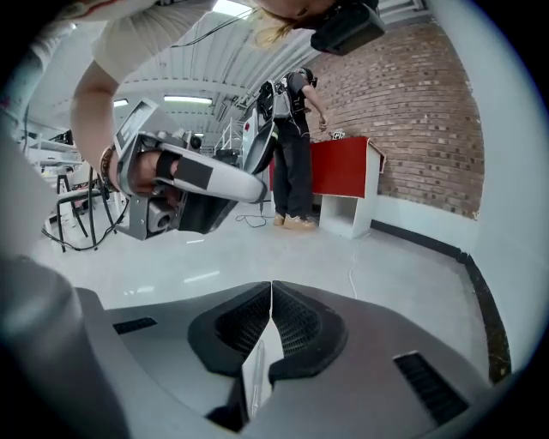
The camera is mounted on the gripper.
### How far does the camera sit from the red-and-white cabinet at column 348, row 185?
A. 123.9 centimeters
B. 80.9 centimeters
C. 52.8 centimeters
B. 80.9 centimeters

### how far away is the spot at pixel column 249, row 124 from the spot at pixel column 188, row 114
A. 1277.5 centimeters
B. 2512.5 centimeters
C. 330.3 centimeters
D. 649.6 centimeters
C. 330.3 centimeters

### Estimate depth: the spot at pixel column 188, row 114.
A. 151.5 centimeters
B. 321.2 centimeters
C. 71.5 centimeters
B. 321.2 centimeters

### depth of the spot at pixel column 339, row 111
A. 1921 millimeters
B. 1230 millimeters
B. 1230 millimeters

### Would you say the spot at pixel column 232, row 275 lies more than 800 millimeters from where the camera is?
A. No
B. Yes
A. No

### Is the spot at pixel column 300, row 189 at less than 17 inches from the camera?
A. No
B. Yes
A. No

